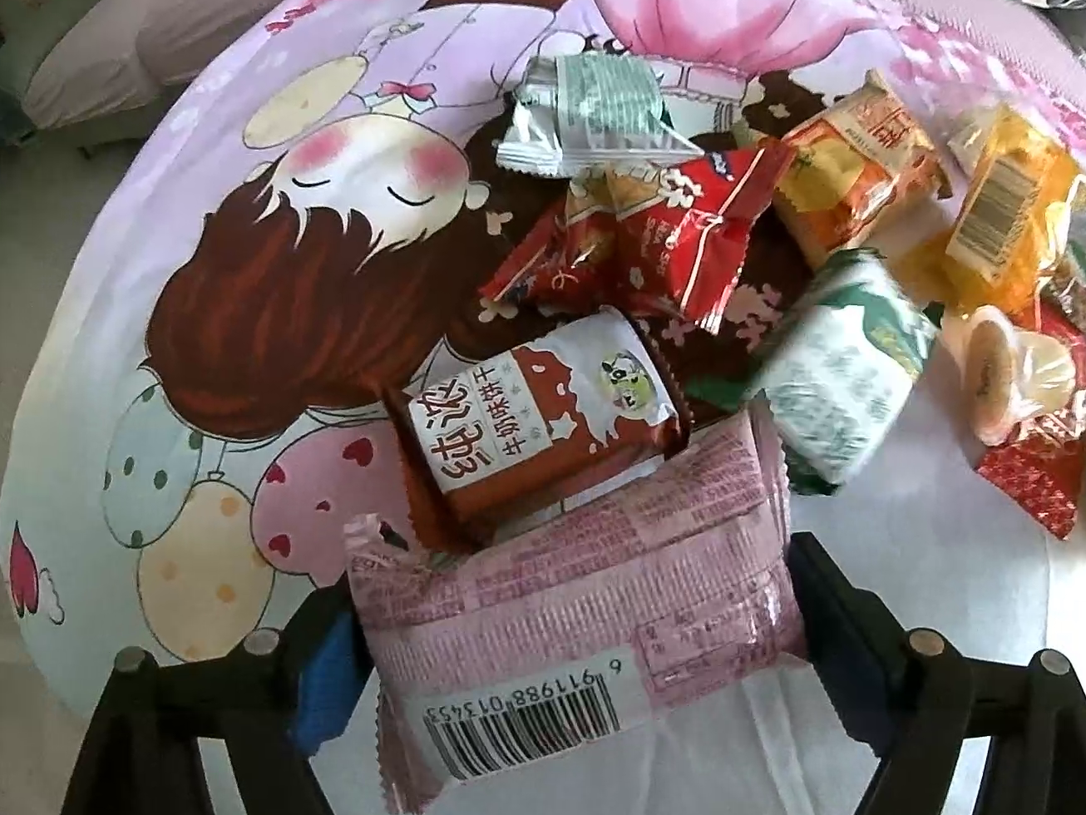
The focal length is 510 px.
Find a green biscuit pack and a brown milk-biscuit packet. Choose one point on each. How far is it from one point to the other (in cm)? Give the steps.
Green biscuit pack: pixel (841, 377), depth ≈ 12.4 cm
Brown milk-biscuit packet: pixel (534, 423), depth ≈ 12.6 cm
Offset in the image plane ≈ 8.2 cm
Depth offset = 12.6 - 12.4 = 0.2 cm
Distance = sqrt(offset in the image plane^2 + depth offset^2) = sqrt(8.2^2 + 0.2^2) = 8.2 cm
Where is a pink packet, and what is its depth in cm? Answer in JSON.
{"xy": [584, 594], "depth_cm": 8.2}
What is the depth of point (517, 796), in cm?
11.1
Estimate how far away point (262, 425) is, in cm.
14.3
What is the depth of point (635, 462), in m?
0.128
